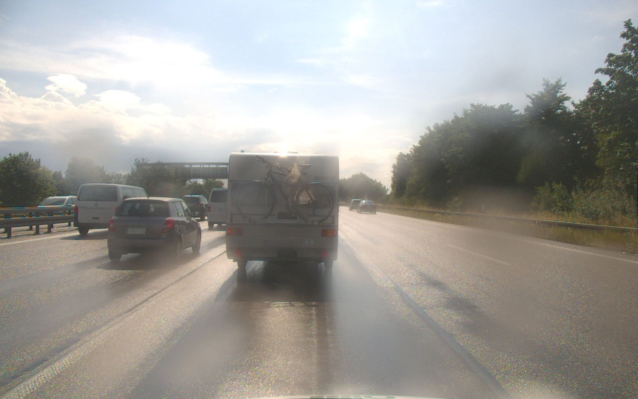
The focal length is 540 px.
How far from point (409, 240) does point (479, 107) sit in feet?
85.0

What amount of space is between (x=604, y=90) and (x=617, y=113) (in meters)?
1.08

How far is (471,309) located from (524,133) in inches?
1422

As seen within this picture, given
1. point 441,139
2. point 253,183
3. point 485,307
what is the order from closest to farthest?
1. point 485,307
2. point 253,183
3. point 441,139

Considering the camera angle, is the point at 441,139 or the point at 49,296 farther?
the point at 441,139

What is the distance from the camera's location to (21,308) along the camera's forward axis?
7.33 m

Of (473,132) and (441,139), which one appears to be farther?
(441,139)

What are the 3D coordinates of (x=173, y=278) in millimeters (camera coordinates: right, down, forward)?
(-2835, 1476, 10104)

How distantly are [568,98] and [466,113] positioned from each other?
30.4ft

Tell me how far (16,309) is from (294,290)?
4.32m

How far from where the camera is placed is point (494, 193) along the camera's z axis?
41.2m

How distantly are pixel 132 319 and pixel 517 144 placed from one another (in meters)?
37.6

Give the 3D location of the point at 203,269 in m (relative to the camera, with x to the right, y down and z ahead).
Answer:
(-2.61, 1.51, 11.57)

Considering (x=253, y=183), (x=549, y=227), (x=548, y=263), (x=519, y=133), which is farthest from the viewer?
(x=519, y=133)

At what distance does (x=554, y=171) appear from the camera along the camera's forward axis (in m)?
34.9

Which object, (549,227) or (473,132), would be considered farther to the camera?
(473,132)

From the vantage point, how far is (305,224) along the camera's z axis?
9.71 meters

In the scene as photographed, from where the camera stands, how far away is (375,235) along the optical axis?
928 inches

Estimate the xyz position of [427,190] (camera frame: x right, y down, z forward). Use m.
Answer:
(13.51, -0.70, 70.42)

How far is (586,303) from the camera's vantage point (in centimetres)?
832

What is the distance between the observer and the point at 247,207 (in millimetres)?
9968

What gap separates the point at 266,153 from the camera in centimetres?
1032

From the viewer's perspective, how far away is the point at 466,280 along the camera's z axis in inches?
411
